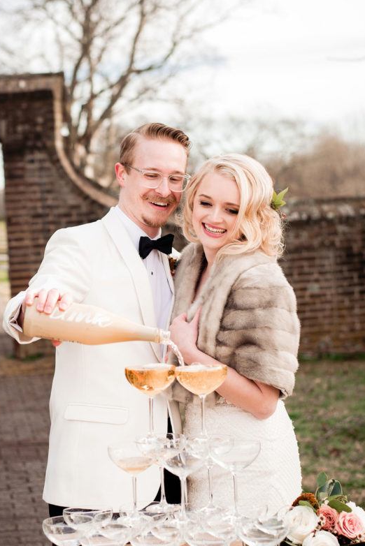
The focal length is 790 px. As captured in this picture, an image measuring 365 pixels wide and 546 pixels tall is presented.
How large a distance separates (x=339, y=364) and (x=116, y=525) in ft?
30.1

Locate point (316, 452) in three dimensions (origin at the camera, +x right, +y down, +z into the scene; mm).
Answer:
(1147, 1537, 6766)

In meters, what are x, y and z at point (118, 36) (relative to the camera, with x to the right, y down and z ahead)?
(-1.55, -5.72, 19.24)

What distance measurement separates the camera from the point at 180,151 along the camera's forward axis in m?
3.32

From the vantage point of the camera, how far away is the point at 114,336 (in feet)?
8.49

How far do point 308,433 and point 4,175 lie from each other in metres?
6.23

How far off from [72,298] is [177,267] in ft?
2.63

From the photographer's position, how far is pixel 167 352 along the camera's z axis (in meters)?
2.98

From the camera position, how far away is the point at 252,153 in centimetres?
3013

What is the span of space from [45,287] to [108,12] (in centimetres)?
1731

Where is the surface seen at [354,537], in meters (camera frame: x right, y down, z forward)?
(0.51, 0.78, 2.32)

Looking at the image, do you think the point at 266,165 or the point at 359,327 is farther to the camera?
the point at 266,165

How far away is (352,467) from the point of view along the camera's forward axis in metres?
6.31

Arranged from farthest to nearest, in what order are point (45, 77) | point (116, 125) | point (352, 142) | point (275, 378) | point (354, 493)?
point (352, 142) → point (116, 125) → point (45, 77) → point (354, 493) → point (275, 378)

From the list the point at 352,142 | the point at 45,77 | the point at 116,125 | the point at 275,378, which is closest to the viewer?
the point at 275,378

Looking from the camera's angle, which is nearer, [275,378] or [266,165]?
[275,378]

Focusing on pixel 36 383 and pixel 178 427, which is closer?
pixel 178 427

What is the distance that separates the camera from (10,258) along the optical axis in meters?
11.3

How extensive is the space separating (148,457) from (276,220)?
1.16 m

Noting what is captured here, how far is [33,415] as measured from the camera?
9011mm

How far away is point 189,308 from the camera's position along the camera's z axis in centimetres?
307

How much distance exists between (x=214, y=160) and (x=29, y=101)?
8.96 m

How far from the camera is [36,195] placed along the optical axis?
1145 cm
